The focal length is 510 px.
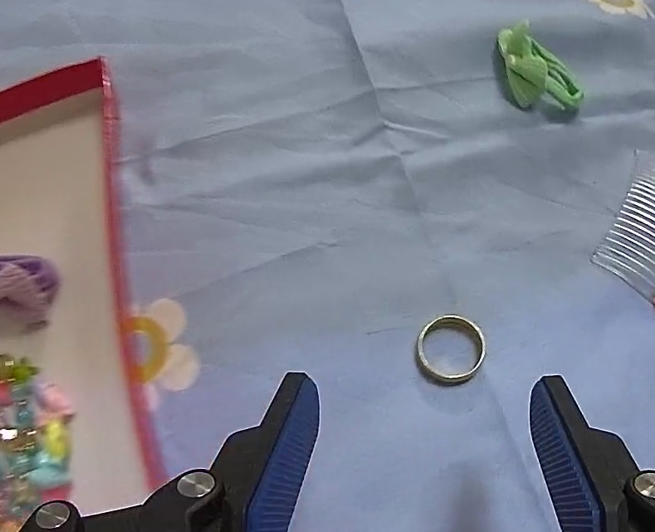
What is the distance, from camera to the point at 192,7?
10.00 inches

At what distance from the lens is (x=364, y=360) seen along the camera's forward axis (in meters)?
0.17

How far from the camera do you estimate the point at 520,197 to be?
0.20 meters

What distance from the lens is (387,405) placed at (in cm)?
16.3

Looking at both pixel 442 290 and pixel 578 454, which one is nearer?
pixel 578 454

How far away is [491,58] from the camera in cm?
23.6

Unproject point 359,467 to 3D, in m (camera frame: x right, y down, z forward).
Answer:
(0.008, 0.063, 0.153)

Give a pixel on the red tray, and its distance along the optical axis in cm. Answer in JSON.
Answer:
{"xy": [108, 174], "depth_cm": 17.8}

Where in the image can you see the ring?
(452,349)

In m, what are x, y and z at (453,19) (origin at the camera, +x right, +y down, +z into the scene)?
(0.064, -0.133, 0.248)

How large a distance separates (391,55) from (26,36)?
0.729 ft

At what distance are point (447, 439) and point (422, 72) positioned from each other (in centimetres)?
16.6

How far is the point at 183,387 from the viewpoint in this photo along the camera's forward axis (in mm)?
167

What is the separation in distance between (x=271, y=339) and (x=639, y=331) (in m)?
0.14

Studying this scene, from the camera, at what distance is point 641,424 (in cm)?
15.4

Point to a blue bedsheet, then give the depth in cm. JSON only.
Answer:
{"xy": [364, 60], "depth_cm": 23.2}

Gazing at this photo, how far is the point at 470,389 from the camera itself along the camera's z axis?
164 millimetres

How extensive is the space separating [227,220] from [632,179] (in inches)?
7.12

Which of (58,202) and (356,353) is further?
(58,202)

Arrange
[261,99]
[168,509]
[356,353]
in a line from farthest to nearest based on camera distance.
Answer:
[261,99]
[356,353]
[168,509]
